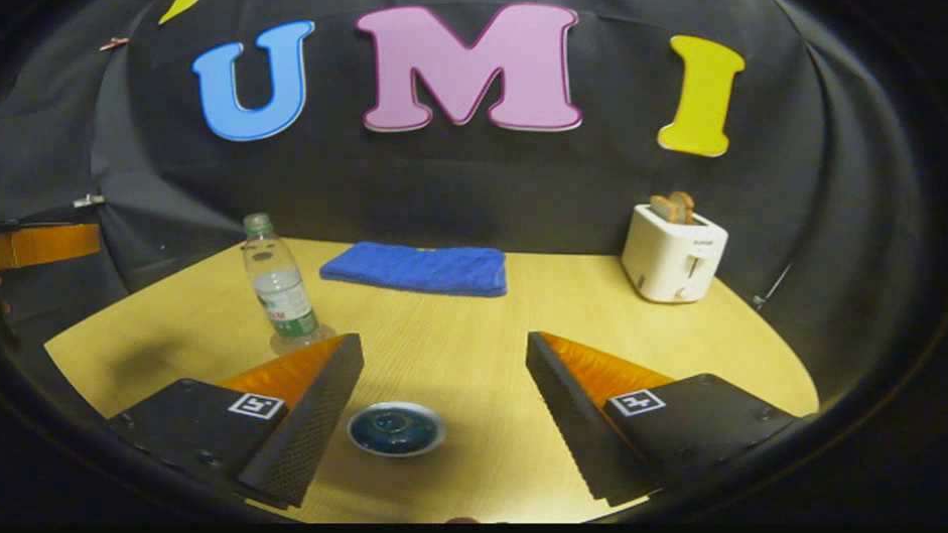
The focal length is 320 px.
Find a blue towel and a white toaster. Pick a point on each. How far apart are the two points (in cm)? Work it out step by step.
Blue towel: pixel (397, 267), depth ≈ 60.1 cm
White toaster: pixel (670, 257), depth ≈ 42.1 cm
Gap across the image ≈ 45.2 cm
Depth gap = 60.1 − 42.1 = 18.0 cm
Distance = √(gap across the image² + depth gap²) = √(45.2² + 18.0²) = 48.7 cm
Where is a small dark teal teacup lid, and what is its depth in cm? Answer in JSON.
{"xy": [393, 428], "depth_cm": 25.0}
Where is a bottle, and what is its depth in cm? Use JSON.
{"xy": [267, 257], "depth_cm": 31.7}
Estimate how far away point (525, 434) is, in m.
0.253
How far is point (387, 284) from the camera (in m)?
0.559
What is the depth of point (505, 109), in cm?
52.7
